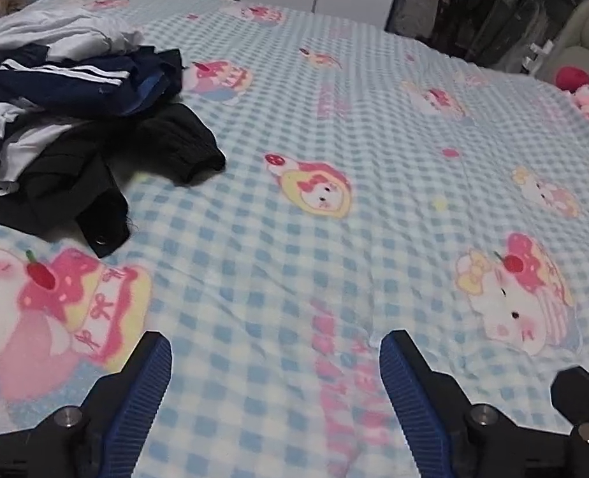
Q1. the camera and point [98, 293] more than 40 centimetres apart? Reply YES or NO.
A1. NO.

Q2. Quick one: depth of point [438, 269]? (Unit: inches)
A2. 16.8 inches.

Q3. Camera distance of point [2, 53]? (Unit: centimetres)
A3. 31.9 centimetres.

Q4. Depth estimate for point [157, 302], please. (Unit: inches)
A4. 11.2 inches.

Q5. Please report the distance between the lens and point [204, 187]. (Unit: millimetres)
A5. 410 millimetres.

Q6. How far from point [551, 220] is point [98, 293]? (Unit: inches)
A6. 26.9 inches.

